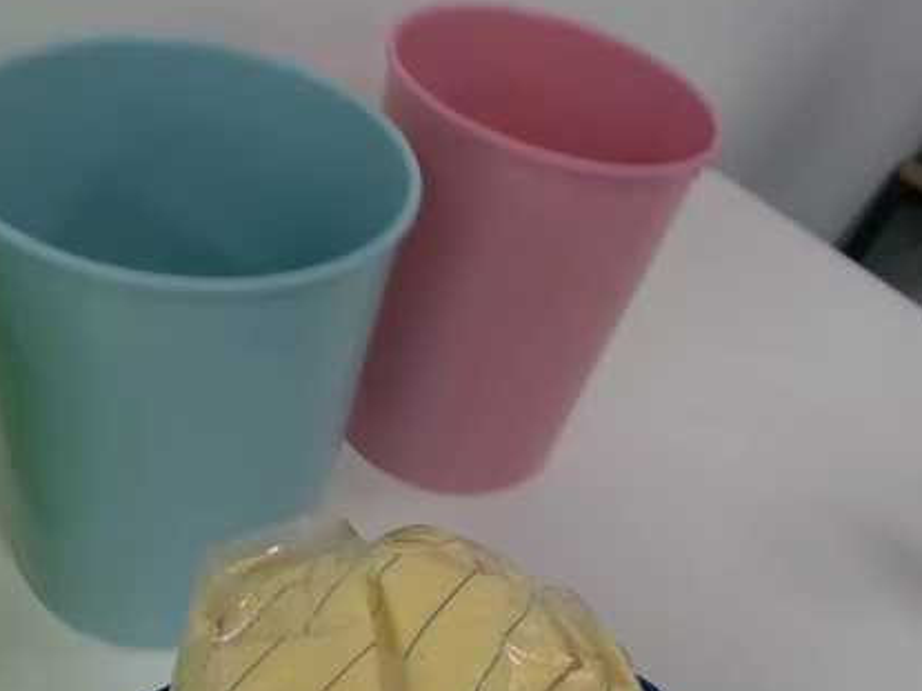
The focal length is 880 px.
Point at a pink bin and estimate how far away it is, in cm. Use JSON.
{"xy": [545, 178], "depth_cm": 35.6}
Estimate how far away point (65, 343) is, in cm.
26.8
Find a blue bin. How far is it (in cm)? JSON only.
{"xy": [174, 305], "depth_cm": 25.0}
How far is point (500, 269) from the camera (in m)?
0.39
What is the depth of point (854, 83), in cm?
103.2
